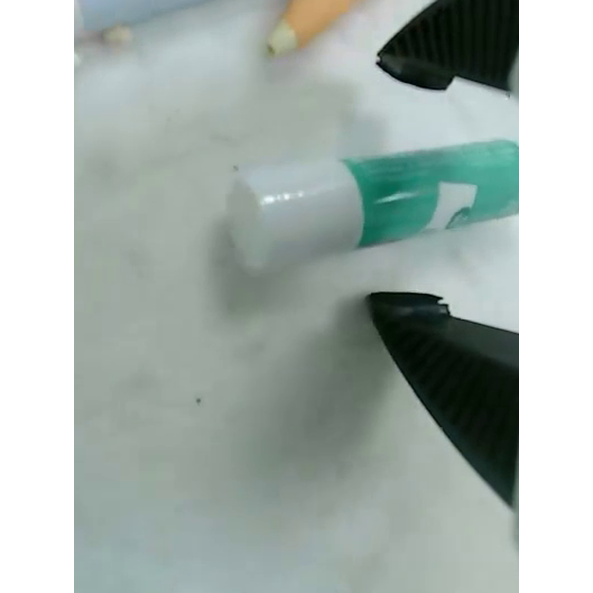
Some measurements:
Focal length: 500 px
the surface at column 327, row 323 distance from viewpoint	12.8 cm
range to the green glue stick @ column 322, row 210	11.8 cm
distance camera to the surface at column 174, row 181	11.9 cm
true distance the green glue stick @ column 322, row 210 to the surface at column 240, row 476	6.2 cm
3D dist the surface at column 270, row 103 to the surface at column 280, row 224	4.1 cm
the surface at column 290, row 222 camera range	11.5 cm
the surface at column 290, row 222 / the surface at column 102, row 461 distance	6.3 cm
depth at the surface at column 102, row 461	10.3 cm
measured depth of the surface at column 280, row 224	11.3 cm
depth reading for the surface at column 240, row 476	11.2 cm
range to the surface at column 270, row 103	13.3 cm
